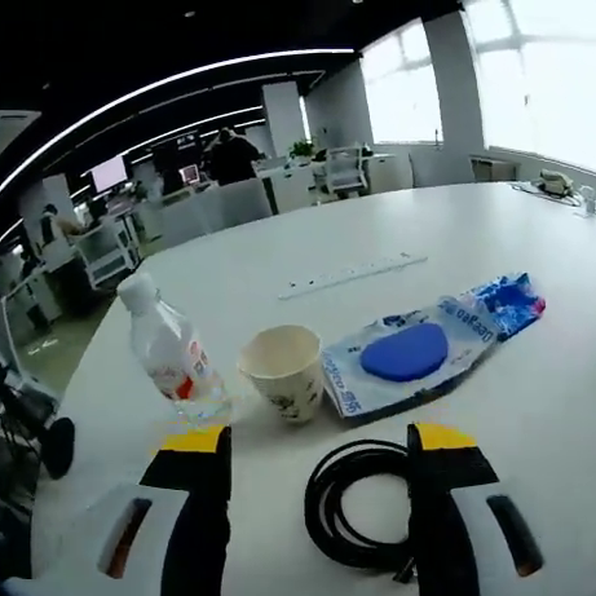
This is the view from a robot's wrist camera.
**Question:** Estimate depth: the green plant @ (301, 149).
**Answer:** around 3.19 m

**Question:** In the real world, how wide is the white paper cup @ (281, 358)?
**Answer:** around 0.08 m

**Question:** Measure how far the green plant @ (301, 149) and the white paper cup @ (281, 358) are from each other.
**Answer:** around 3.64 m

